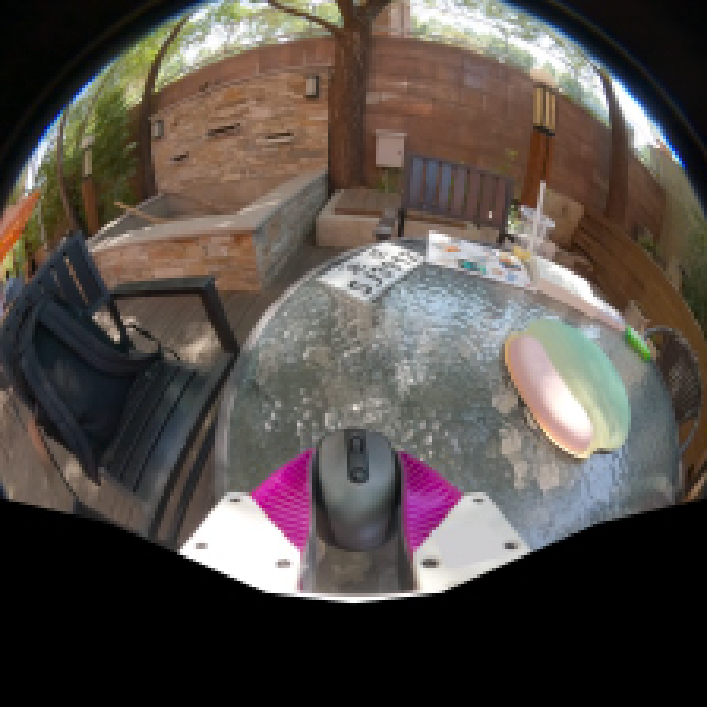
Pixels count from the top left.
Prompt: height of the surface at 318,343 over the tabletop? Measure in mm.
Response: 0 millimetres

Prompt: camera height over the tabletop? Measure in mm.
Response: 209 millimetres

